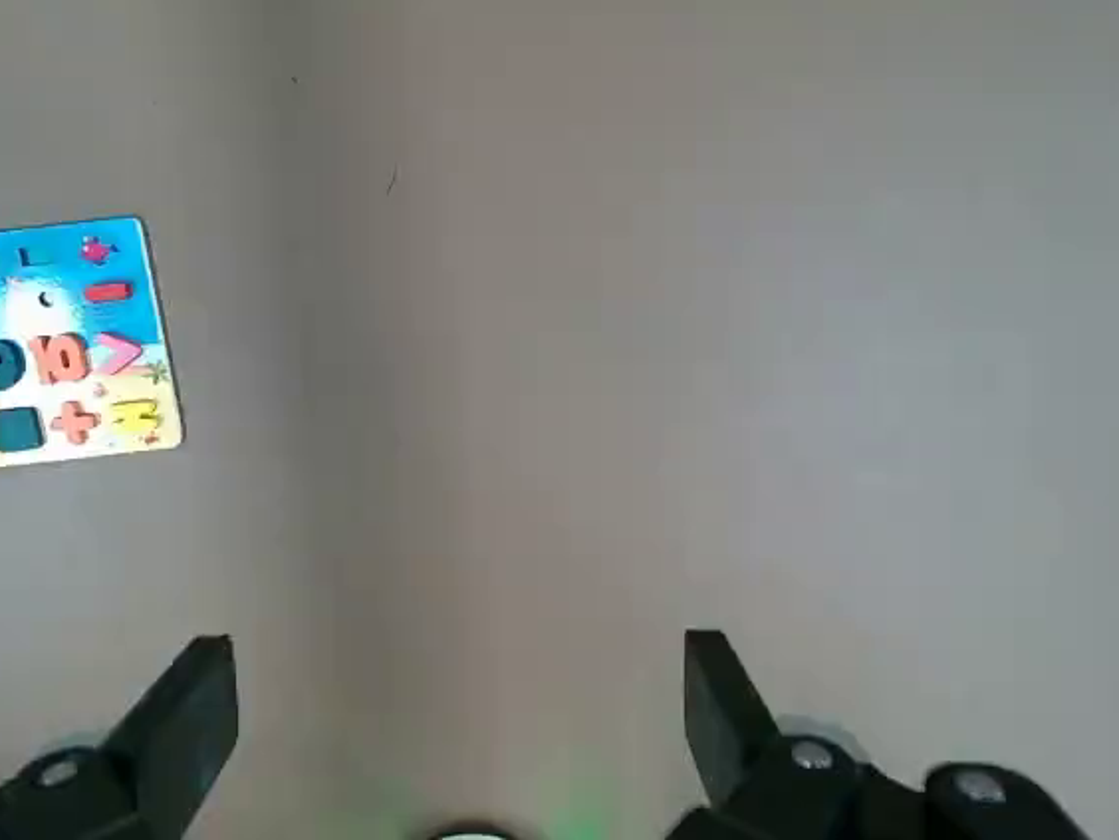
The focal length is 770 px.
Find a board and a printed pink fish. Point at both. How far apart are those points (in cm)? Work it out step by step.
Board: pixel (18, 342), depth ≈ 58.4 cm
Printed pink fish: pixel (98, 253), depth ≈ 57.2 cm
Gap across the image ≈ 9.5 cm
Depth gap = 58.4 − 57.2 = 1.2 cm
Distance = √(gap across the image² + depth gap²) = √(9.5² + 1.2²) = 9.6 cm
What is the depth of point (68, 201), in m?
0.568
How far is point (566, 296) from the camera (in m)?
0.580
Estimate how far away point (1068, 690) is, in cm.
64.0
